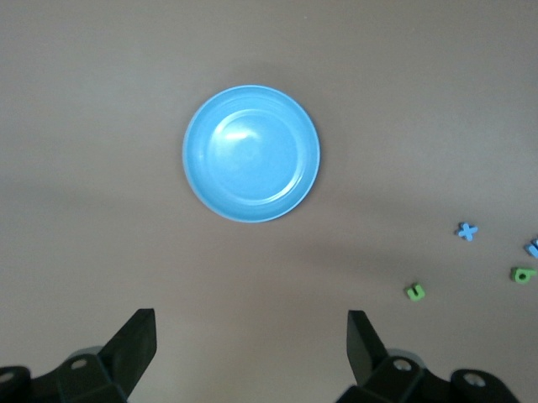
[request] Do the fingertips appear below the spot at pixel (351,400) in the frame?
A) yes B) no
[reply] B) no
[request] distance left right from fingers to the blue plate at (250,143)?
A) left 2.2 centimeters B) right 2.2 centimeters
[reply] A) left 2.2 centimeters
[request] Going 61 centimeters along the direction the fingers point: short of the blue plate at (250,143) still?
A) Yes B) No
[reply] B) No
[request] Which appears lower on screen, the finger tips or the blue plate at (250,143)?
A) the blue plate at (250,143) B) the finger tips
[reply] B) the finger tips
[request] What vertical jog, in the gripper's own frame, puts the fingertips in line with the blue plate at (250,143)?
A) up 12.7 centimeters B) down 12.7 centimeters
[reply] A) up 12.7 centimeters
